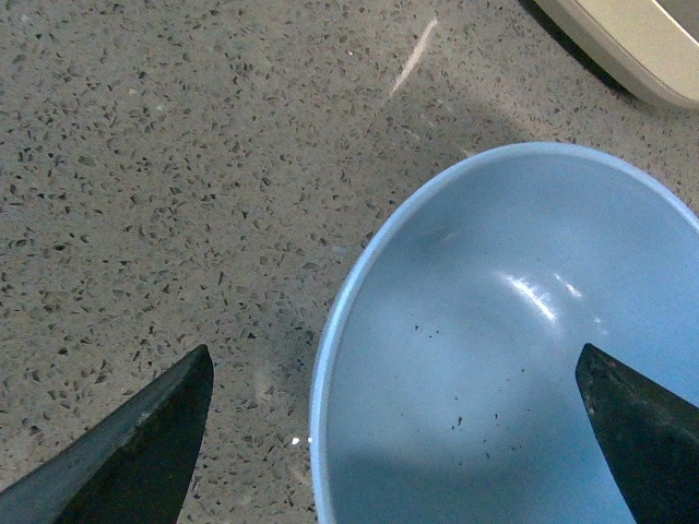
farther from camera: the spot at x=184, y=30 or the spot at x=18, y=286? The spot at x=184, y=30 is further.
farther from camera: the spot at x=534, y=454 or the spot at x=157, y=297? The spot at x=534, y=454 is further.
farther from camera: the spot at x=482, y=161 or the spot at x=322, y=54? The spot at x=322, y=54 is further.
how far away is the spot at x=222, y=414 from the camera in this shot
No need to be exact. 131 millimetres or so.
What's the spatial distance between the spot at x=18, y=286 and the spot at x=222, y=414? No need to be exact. Estimated: 67 millimetres.
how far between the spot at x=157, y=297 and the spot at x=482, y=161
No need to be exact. Estimated: 98 millimetres.
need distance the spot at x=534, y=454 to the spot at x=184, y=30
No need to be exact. ~187 millimetres
